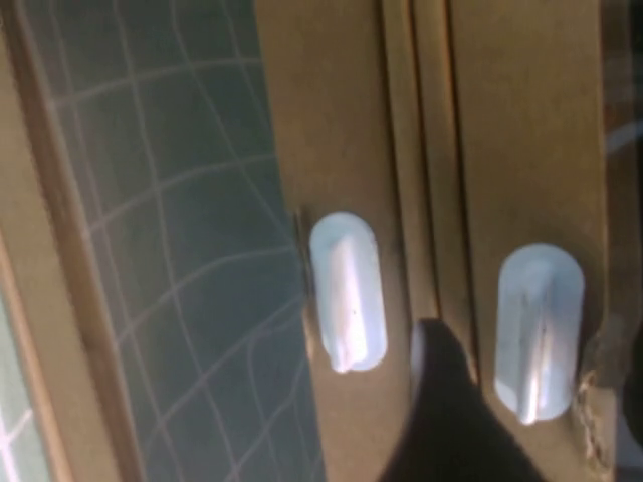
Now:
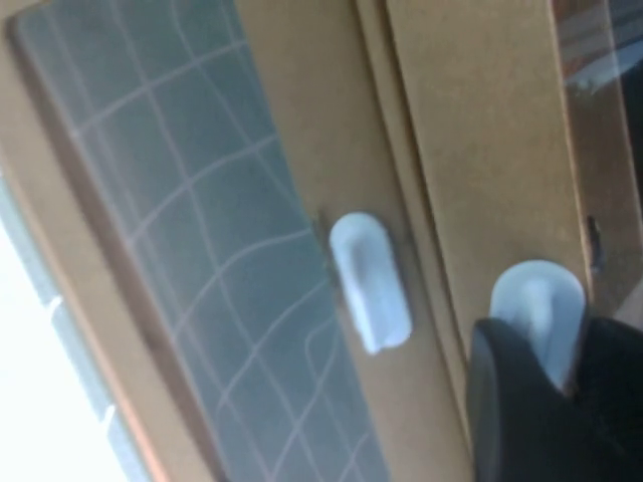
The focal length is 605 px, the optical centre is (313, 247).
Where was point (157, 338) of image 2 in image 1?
[97, 339]
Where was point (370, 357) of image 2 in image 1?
[334, 379]
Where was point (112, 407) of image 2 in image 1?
[29, 411]
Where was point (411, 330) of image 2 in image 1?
[385, 352]
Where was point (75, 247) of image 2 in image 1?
[21, 221]
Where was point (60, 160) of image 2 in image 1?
[21, 122]
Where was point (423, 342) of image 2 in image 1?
[400, 366]
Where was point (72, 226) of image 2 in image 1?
[22, 197]
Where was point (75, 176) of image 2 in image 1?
[35, 143]
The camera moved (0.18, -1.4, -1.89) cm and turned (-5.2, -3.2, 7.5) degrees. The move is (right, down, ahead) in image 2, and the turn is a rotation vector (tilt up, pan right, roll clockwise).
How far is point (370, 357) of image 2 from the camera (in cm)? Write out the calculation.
Match in image 1: (334, 379)
Lens distortion: small
With the camera's turn undone = (334, 379) rotated by (5.2, 3.2, -7.5) degrees = (381, 317)
Parallax in y = 317 - 357 = -40 px
Pixels from centre = 317 - 247 = 70 px
Depth = (focal length * move down - pixels from centre * move ahead) / parallax = (605 * (-1.4) - 70 * (-1.89)) / (-40) = (-847 - (-132.3)) / (-40) = -714.7 / (-40) = 17.9 cm
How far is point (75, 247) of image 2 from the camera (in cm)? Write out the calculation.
Match in image 1: (21, 221)
Lens distortion: small
With the camera's turn undone = (21, 221) rotated by (5.2, 3.2, -7.5) degrees = (56, 203)
Parallax in y = 203 - 247 = -44 px
Pixels from centre = 203 - 247 = -44 px
Depth = (focal length * move down - pixels from centre * move ahead) / parallax = (605 * (-1.4) - (-44) * (-1.89)) / (-44) = (-847 - 83.16) / (-44) = -930.16 / (-44) = 21.1 cm
